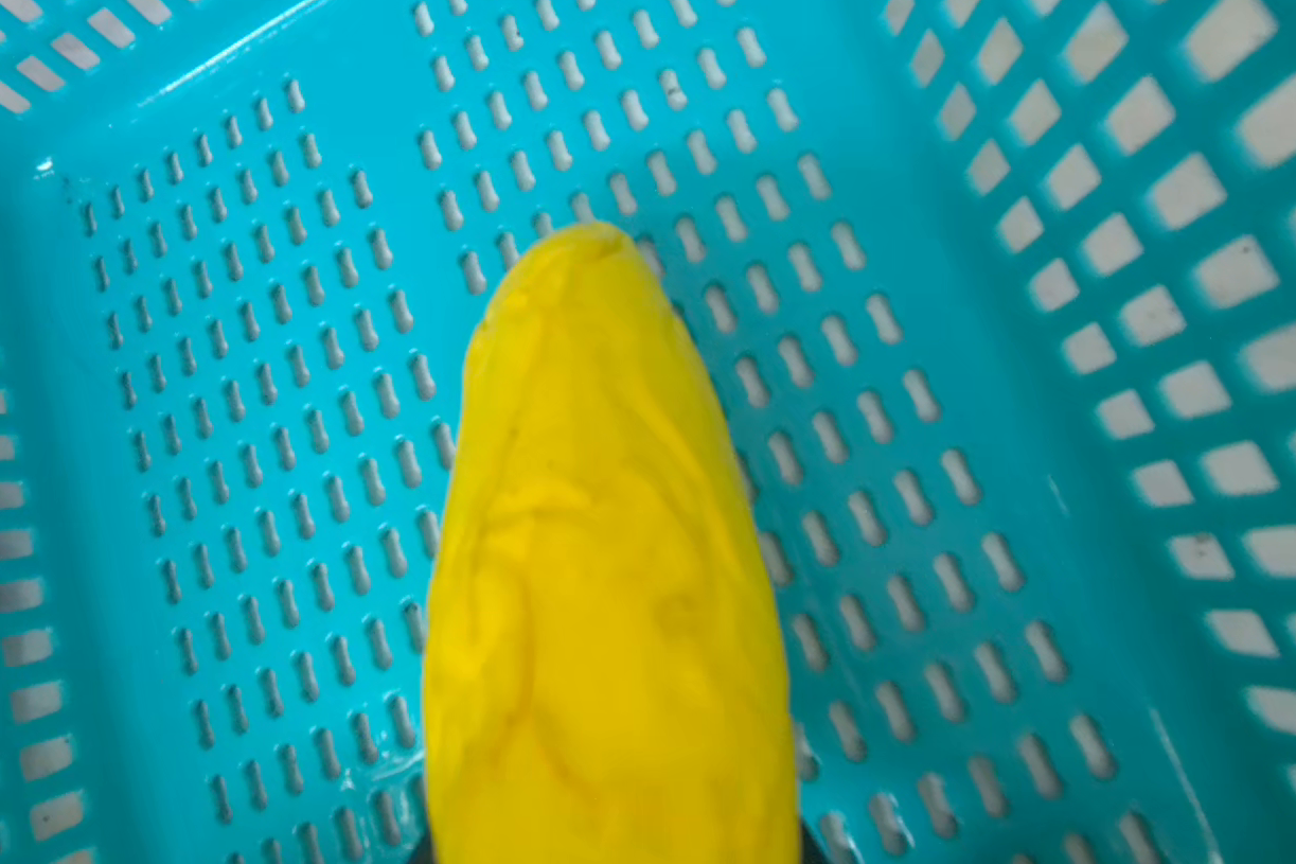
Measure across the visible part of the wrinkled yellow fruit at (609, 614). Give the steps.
Physical span ≈ 3.6 cm
Edge pixels: (429, 620), (775, 610)
Apparent span = √((775 − 429)² + (620 − 610)²) = 346 px
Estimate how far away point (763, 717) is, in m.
0.068
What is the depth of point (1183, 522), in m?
0.105
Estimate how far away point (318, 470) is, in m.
0.159
